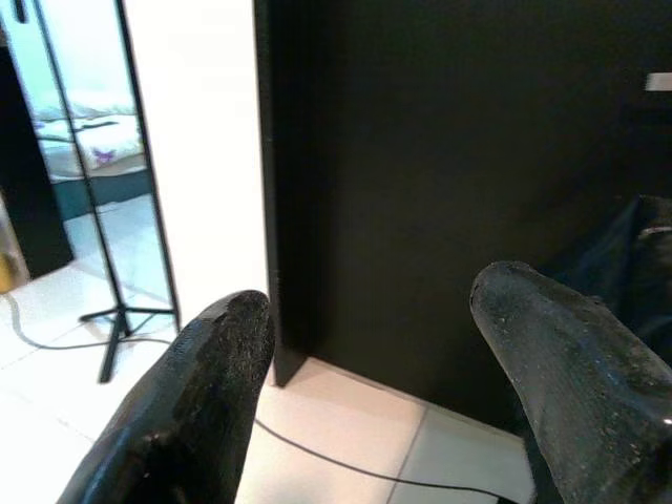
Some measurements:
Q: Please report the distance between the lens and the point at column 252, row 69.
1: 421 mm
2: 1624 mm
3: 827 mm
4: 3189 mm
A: 3
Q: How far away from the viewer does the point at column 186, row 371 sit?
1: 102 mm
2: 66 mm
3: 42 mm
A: 2
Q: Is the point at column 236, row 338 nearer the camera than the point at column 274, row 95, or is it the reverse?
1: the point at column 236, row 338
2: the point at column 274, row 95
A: 1
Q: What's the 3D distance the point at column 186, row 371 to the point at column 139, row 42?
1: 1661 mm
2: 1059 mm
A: 2
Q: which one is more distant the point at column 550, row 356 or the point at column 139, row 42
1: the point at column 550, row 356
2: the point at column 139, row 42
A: 2
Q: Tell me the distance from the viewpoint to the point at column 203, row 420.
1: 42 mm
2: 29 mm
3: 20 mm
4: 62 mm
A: 4
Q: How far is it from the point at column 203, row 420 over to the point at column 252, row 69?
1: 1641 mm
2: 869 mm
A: 2
